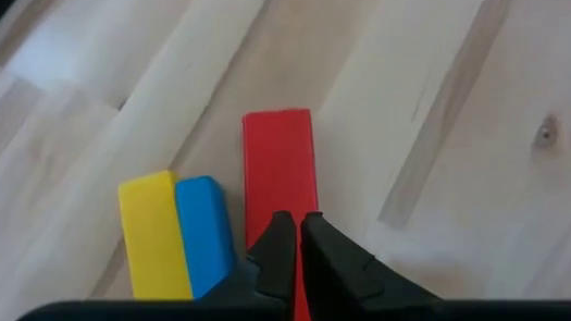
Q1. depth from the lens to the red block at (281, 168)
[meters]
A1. It's about 0.144 meters away.

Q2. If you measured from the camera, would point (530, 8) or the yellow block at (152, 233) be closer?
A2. The yellow block at (152, 233) is the nearer one.

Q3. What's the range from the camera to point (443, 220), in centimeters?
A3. Somewhere near 15.0 centimeters.

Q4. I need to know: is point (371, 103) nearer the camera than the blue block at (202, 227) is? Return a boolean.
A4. False

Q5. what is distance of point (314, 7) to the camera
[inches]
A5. Looks like 7.1 inches.

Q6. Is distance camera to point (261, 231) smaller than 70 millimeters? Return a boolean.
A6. False

